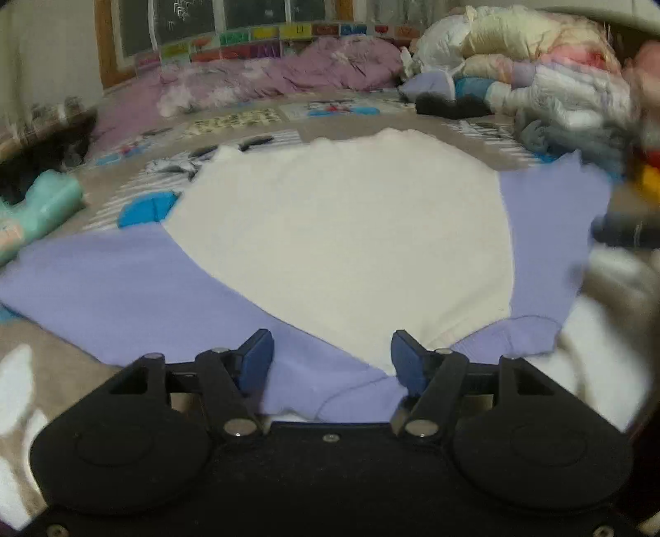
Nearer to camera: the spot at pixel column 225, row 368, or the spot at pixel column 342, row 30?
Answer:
the spot at pixel column 225, row 368
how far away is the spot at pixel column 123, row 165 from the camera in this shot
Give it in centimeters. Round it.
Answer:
58 cm
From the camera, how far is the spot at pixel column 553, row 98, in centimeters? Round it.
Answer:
34 cm
